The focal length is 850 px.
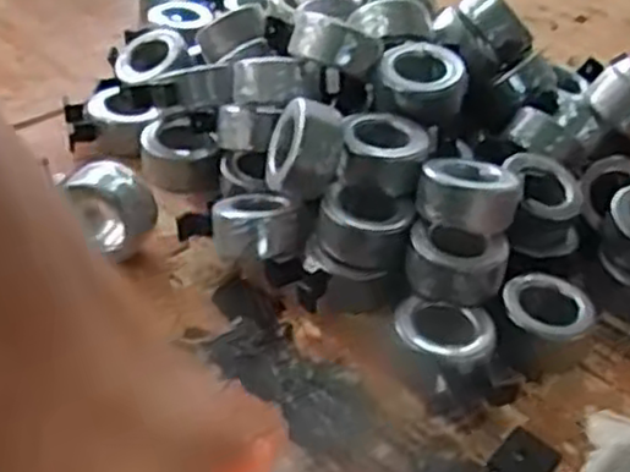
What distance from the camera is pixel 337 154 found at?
2.052ft

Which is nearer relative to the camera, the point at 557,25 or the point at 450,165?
the point at 450,165

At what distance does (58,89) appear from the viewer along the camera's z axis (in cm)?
89.1

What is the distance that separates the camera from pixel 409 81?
2.212ft

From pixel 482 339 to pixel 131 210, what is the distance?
0.298 meters

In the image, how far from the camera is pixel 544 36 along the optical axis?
1141 millimetres

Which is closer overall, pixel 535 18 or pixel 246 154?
pixel 246 154

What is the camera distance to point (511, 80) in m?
0.755

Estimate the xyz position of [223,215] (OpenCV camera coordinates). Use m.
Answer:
(-0.070, -0.015, 0.649)

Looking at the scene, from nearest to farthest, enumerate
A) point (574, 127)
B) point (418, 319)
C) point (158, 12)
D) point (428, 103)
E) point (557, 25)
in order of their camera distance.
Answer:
point (418, 319), point (428, 103), point (574, 127), point (158, 12), point (557, 25)

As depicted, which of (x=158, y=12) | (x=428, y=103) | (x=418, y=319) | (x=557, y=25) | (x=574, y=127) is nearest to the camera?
(x=418, y=319)

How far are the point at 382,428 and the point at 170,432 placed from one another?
1.201ft

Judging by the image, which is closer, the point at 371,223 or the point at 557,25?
the point at 371,223

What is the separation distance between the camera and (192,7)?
3.306 ft

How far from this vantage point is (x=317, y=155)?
0.621 meters

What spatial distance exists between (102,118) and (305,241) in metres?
0.254

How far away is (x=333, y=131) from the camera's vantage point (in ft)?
2.036

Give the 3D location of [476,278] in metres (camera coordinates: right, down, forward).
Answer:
(0.114, 0.030, 0.598)

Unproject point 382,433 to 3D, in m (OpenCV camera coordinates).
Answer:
(0.043, 0.127, 0.547)

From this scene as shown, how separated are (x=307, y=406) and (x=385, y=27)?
13.16 inches

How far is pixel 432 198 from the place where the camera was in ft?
1.975

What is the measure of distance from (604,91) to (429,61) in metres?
0.165

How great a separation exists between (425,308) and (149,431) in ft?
1.372
